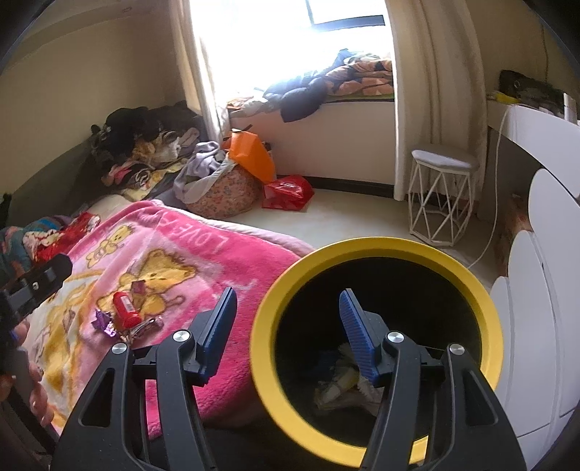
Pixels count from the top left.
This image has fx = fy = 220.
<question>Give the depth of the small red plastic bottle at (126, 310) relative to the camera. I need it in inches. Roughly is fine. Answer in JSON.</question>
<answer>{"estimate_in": 10}</answer>
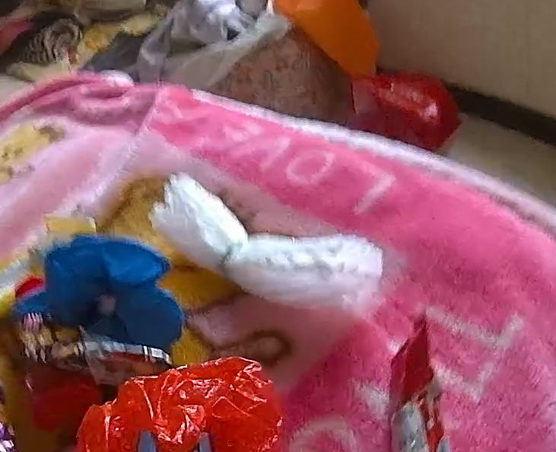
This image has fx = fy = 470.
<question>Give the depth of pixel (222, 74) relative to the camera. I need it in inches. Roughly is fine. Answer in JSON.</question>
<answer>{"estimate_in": 52}</answer>
